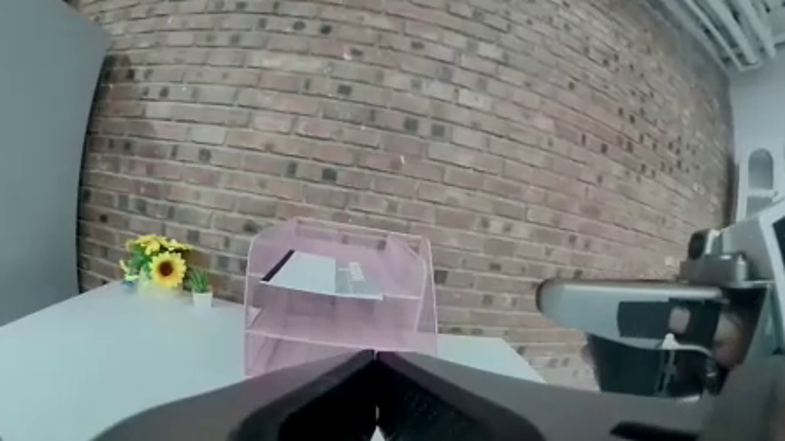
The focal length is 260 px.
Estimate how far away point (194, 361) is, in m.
0.43
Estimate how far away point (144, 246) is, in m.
0.57
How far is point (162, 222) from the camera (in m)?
0.66
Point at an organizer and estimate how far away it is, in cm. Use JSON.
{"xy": [339, 315], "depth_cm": 37.7}
